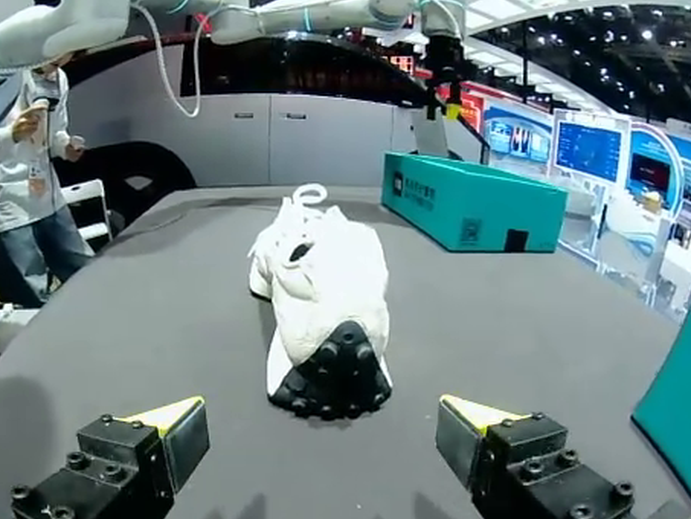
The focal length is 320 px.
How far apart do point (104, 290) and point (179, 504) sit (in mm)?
320

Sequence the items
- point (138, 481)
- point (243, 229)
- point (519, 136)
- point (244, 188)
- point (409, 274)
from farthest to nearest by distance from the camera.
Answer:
point (519, 136)
point (244, 188)
point (243, 229)
point (409, 274)
point (138, 481)

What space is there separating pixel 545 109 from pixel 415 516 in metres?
7.759

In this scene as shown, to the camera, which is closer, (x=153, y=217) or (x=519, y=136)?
(x=153, y=217)

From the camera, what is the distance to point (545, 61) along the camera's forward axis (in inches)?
186.49

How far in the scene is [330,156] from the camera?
266.7 centimetres

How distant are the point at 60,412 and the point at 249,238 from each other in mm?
415

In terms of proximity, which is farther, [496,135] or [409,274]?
[496,135]

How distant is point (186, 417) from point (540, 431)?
10.7cm

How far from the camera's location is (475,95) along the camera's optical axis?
5.265 m

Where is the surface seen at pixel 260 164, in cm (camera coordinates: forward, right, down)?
(254.1, -69.4, -80.1)

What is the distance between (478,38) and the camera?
4740 millimetres

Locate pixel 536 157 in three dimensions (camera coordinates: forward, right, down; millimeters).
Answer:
(5750, 4032, -2204)

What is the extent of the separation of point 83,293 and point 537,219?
77.5 cm

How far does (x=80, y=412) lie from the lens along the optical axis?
0.527 feet

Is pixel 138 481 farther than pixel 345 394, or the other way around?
pixel 345 394

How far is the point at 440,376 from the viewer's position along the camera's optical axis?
0.252 meters

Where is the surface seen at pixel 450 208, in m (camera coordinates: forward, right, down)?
(0.535, 0.182, -0.090)

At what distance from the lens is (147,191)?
233.0cm

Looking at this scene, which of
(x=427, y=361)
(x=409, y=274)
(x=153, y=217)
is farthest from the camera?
(x=153, y=217)

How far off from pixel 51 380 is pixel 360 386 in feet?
0.880

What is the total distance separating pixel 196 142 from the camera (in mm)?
2325

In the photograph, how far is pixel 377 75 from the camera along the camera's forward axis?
2.506 m
